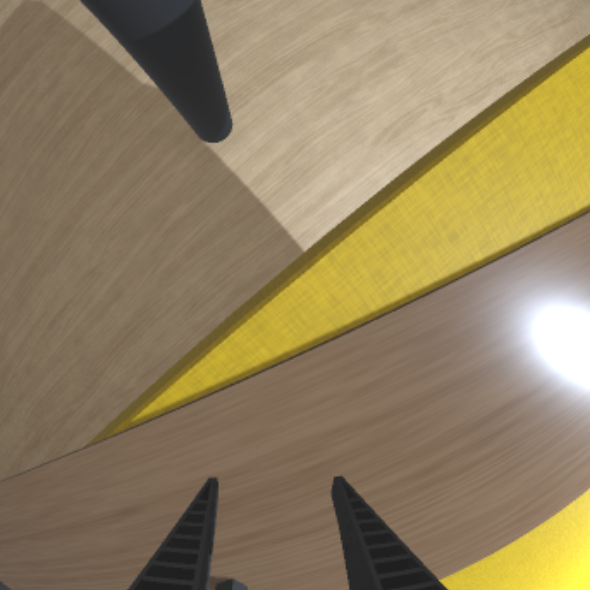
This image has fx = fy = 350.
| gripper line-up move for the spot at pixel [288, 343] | 0.7 centimeters to the right, then 4.0 centimeters up |
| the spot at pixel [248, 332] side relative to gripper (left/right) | Left |
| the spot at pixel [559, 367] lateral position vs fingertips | 18.1 centimeters to the right |
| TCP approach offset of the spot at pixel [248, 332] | 4.7 centimeters |
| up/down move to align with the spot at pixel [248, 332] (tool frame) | 4.5 centimeters up |
